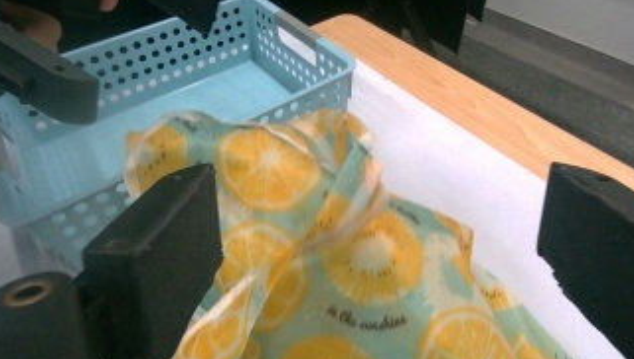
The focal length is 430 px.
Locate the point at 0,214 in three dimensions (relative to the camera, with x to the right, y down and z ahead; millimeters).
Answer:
(-207, 22, 292)

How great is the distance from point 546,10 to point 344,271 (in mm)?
1758

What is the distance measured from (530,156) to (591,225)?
1.255ft

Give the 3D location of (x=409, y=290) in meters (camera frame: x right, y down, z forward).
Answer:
(0.041, 0.049, 0.189)

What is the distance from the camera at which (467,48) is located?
1672 millimetres

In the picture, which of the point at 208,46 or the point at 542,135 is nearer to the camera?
the point at 542,135

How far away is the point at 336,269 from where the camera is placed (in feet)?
0.643

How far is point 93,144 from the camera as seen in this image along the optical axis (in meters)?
0.458

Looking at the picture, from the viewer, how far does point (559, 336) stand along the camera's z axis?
11.05 inches

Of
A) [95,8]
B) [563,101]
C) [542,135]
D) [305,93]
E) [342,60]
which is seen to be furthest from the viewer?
[563,101]

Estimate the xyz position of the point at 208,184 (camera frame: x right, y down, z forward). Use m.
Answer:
(-0.022, 0.001, 0.089)

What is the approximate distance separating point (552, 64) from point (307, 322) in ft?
5.549

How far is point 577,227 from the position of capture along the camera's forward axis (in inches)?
3.26

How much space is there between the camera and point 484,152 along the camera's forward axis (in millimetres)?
397

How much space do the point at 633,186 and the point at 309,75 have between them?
1.097 feet

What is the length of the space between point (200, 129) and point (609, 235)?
7.58 inches

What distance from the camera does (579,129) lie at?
1.296 meters

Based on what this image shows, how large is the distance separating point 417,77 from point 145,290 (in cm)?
51.3

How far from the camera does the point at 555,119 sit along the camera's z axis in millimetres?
1341

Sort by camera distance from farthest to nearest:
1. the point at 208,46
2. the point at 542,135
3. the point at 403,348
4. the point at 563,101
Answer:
the point at 563,101 > the point at 208,46 > the point at 542,135 > the point at 403,348

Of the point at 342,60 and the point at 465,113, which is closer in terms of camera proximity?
the point at 342,60

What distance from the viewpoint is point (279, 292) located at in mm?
197

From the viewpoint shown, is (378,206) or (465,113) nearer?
(378,206)
